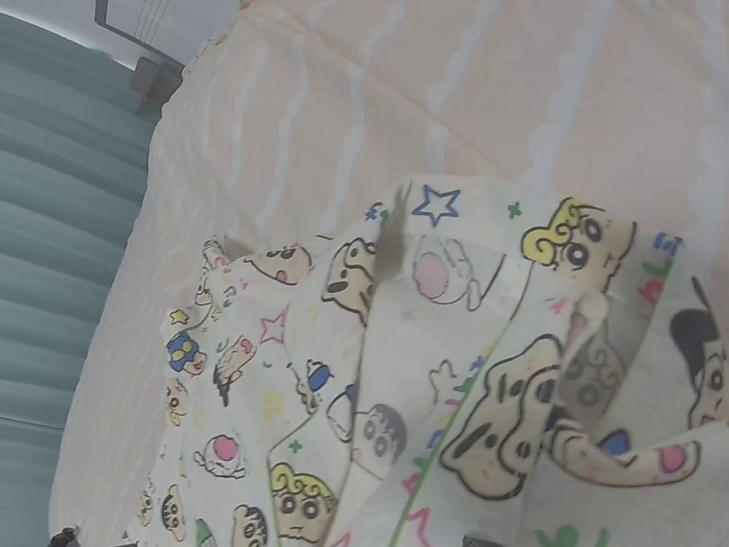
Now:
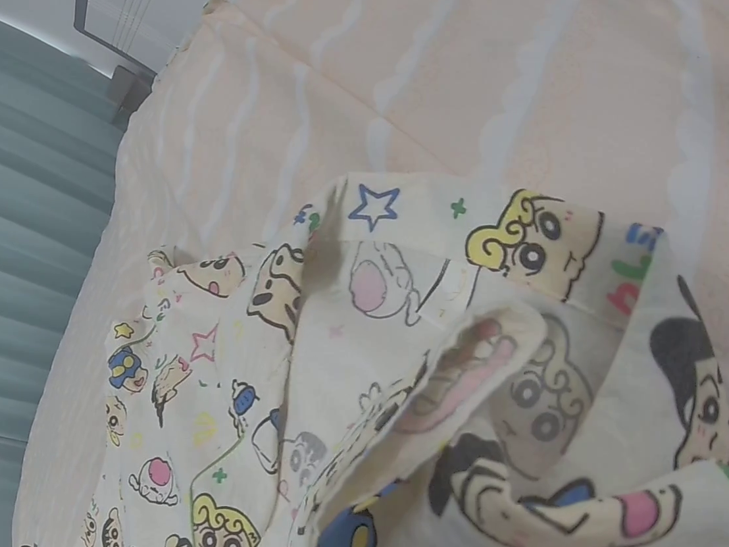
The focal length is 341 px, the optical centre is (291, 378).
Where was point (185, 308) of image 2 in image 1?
[251, 295]
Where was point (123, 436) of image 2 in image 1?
[184, 416]
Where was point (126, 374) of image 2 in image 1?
[186, 358]
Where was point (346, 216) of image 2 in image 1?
[409, 212]
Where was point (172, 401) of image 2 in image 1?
[238, 382]
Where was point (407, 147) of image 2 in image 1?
[464, 151]
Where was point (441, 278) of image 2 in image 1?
[499, 271]
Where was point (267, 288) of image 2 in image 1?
[342, 277]
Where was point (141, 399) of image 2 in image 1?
[202, 381]
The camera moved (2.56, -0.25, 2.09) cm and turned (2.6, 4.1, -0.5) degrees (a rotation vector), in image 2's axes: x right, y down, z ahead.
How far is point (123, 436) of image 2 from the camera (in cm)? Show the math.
Match in image 1: (184, 416)
Lens distortion: too large to triangulate
Depth by eye ~ 28.3 cm
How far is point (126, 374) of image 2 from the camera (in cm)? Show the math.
Match in image 1: (186, 358)
Lens distortion: too large to triangulate
Depth by eye ~ 29.2 cm
